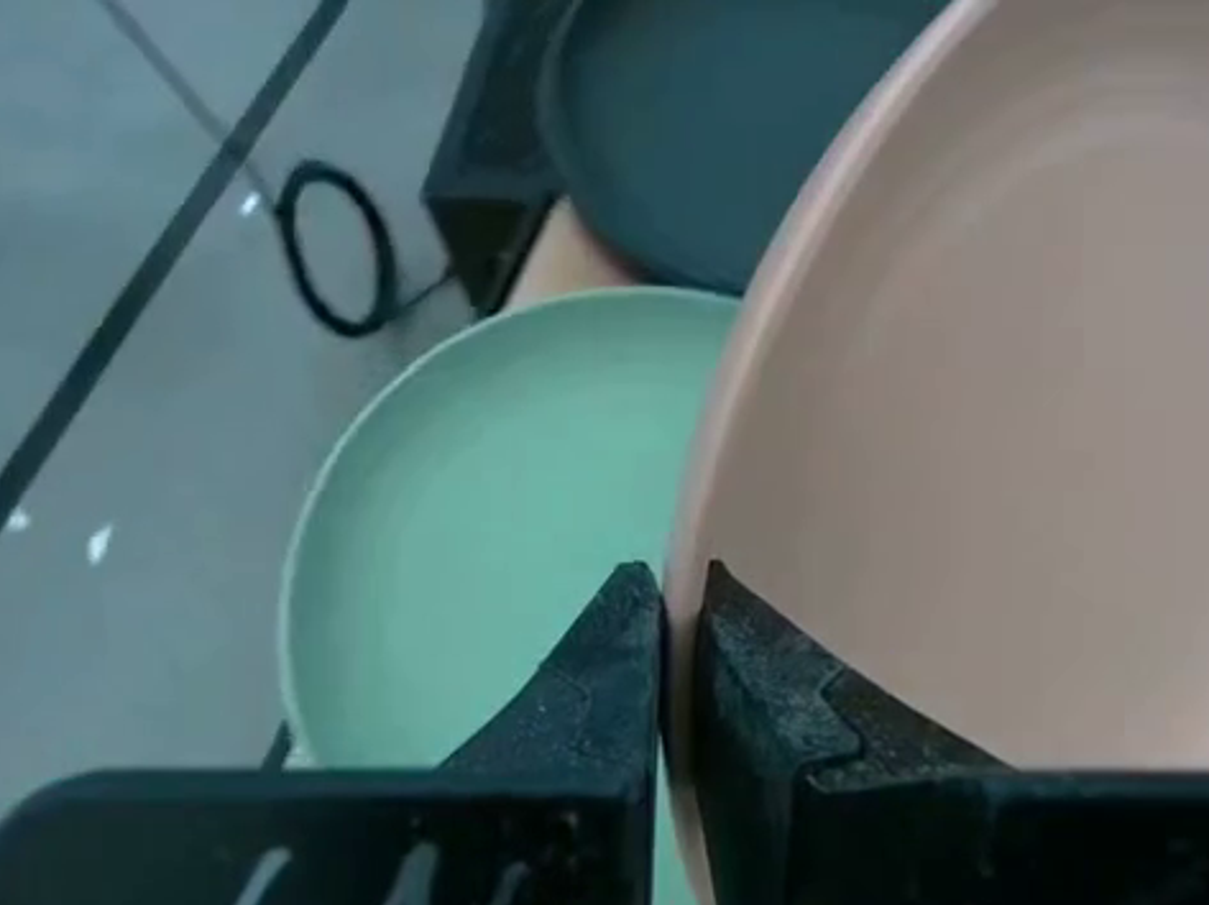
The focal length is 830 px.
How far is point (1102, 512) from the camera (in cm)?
15.1
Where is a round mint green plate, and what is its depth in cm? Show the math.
Pixel: (504, 469)
Endpoints: (281, 689), (728, 300)
Apparent span = sqrt((728 - 281)**2 + (689 - 300)**2) = 593 px
Actual span ~ 17.1 cm
Distance = focal length * actual span / apparent span = 830 * 17.1 / 593 = 23.9 cm
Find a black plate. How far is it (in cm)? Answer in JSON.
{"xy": [704, 90], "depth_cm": 30.8}
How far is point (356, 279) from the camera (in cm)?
146.1
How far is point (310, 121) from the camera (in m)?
1.686
